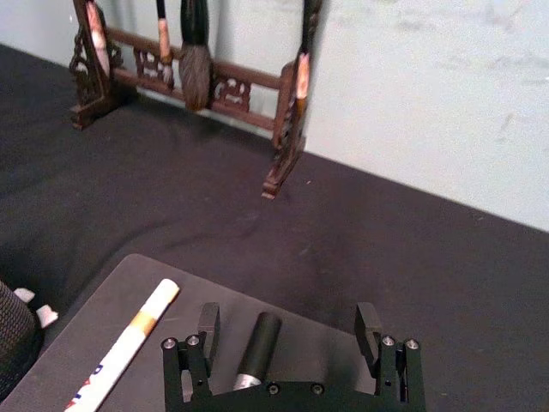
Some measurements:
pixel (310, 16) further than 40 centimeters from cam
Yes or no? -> no
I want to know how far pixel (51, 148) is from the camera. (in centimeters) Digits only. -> 38
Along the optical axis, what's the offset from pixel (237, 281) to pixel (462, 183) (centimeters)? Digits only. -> 7
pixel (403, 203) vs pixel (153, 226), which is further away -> pixel (403, 203)
